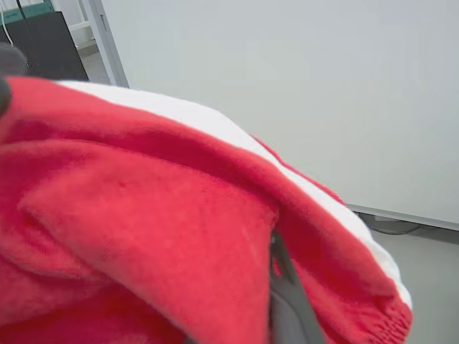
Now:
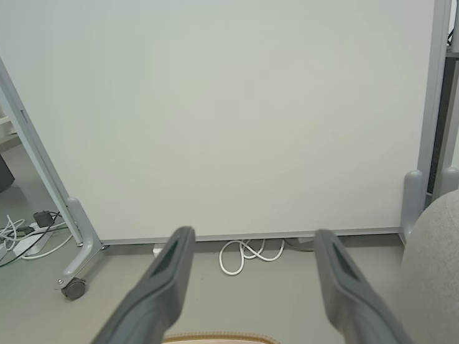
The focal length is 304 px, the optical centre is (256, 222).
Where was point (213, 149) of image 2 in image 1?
[305, 94]
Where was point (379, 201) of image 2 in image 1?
out of view
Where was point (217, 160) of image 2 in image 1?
[308, 108]
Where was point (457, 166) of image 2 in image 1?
out of view
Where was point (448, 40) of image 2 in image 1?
out of view
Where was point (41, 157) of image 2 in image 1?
[117, 71]
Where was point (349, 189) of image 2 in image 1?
out of view
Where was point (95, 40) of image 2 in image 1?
out of view
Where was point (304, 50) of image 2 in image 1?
out of view
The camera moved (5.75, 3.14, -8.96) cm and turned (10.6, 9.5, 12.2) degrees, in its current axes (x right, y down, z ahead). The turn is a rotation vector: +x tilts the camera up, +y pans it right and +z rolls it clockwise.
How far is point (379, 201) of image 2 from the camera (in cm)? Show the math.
In image 1: out of view, so can't triangulate
Depth: about 76.4 cm
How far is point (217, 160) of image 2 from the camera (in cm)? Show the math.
In image 1: (308, 108)
Lens distortion: small
Without the rotation = (308, 108) rotated by (-10.6, -9.5, -12.2) degrees = (238, 166)
Disparity in x = 238 - 217 = 21 px
Pixels from centre = 238 - 256 = -18 px
Depth = (focal length * move right - pixels from centre * move ahead) / disparity = (304 * 5.75 - (-18) * (-8.96)) / 21 = (1748 - 161.28) / 21 = 1586.72 / 21 = 75.6 cm
